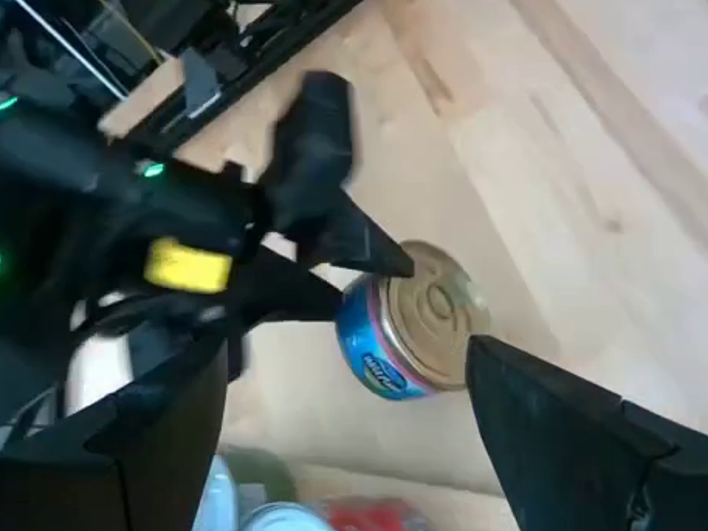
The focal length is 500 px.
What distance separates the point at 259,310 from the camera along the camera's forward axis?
26.4 centimetres

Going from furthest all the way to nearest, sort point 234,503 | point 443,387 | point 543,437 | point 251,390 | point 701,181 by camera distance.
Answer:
1. point 251,390
2. point 701,181
3. point 234,503
4. point 443,387
5. point 543,437

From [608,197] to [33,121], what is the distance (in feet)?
1.087

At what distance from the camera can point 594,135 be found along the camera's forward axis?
0.363m

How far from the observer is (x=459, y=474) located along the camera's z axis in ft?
1.095

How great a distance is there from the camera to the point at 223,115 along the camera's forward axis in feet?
1.943

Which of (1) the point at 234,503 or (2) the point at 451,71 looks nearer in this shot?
(1) the point at 234,503

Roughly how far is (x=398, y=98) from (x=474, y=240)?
0.164m

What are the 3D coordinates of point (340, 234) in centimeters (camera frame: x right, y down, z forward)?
(-0.7, -1.4, 22.5)

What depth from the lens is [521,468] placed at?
3.42 inches

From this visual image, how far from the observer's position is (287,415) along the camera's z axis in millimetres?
413

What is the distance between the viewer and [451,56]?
1.469ft

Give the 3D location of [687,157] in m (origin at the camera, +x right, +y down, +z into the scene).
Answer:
(0.206, -0.067, 0.330)

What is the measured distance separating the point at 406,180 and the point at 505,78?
0.111 metres

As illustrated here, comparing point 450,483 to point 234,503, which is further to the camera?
point 450,483

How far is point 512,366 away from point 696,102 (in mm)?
335

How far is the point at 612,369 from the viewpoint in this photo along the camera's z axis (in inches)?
12.26

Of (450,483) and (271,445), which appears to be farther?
(271,445)

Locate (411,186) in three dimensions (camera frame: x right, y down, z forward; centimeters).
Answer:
(4.6, -6.6, 42.5)

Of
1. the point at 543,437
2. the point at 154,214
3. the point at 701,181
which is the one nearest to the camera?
the point at 543,437

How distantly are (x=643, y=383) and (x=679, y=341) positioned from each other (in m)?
0.031

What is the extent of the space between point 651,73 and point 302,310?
0.946ft

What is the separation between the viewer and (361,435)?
37.6 centimetres
